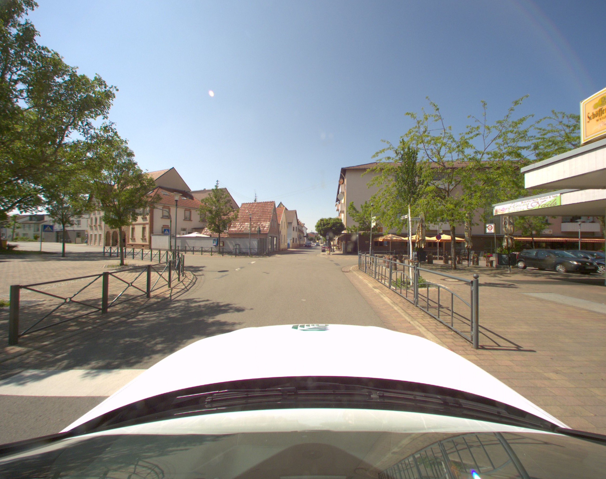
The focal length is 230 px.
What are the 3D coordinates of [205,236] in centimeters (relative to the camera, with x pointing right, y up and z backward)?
(-1456, 29, -3248)

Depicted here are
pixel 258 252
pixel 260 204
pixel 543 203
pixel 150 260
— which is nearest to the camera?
pixel 543 203

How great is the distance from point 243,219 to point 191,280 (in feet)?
80.5

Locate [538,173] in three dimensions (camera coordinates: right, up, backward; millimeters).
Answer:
(4940, 1360, -4846)

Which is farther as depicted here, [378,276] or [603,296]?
[378,276]

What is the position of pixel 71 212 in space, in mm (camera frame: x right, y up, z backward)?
(-21221, 2288, -20405)

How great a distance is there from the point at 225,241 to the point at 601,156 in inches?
1132

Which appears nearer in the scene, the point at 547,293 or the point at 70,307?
the point at 70,307

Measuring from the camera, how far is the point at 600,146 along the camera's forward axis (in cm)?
378

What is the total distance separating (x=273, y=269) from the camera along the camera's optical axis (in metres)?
13.4

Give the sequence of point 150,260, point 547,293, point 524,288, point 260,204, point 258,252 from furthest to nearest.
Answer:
point 260,204 > point 258,252 > point 150,260 > point 524,288 > point 547,293

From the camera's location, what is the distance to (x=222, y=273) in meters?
12.4

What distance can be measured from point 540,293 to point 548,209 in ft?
15.1

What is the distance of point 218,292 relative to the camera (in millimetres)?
7575

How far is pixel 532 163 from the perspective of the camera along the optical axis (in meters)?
4.90

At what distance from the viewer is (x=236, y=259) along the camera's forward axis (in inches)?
797

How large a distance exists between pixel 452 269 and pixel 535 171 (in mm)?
8846

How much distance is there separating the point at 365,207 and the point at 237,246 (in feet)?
52.3

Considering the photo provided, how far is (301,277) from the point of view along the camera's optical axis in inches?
406

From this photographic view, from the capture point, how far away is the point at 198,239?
2964cm

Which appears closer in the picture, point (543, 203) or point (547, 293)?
point (547, 293)

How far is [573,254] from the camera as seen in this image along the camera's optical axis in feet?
47.1

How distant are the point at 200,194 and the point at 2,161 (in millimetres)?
42605
